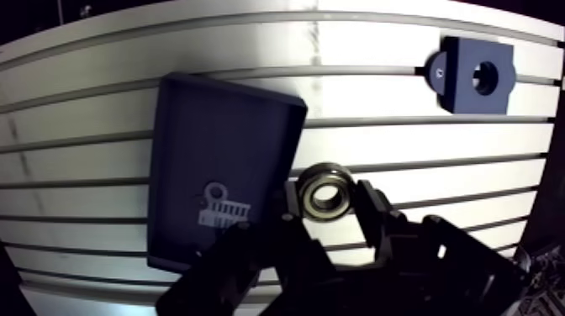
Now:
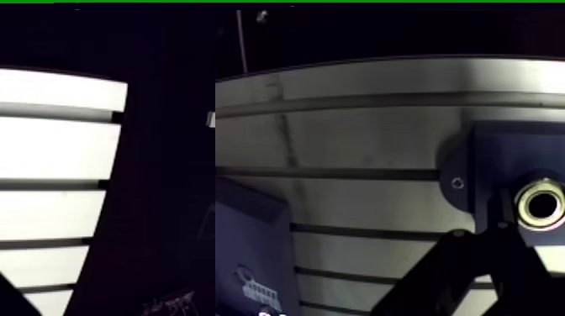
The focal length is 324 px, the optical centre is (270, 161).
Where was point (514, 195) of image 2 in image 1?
moved
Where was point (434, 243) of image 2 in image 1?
on the gripper
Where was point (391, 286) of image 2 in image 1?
on the gripper
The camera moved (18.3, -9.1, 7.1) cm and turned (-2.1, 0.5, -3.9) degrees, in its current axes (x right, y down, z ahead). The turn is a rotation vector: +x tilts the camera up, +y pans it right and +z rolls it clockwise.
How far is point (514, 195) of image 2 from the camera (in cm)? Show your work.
Match in image 1: it moved, so can't triangulate
Estimated depth: about 14.9 cm
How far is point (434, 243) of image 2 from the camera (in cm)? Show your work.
Match in image 1: it moves with the camera, so can't triangulate
Estimated depth: about 12.4 cm
